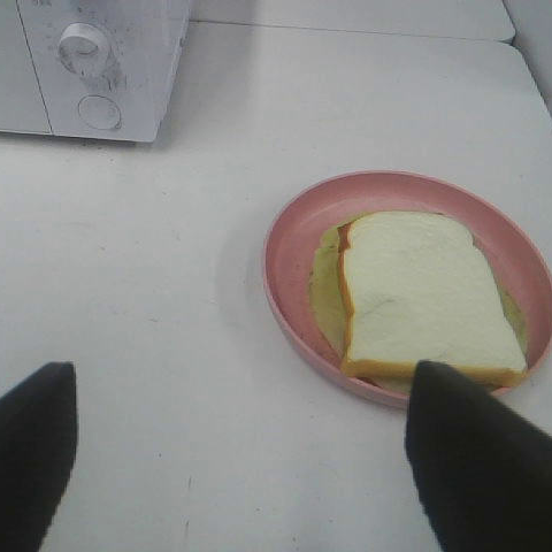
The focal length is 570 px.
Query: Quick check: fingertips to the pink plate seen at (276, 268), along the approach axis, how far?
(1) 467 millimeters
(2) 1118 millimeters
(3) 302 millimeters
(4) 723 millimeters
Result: (3)
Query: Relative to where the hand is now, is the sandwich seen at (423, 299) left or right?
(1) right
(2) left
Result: (1)
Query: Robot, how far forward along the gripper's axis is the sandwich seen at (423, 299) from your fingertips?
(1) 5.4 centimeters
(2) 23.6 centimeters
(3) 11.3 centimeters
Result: (2)
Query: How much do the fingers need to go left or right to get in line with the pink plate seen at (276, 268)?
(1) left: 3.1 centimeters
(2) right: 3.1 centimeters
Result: (2)
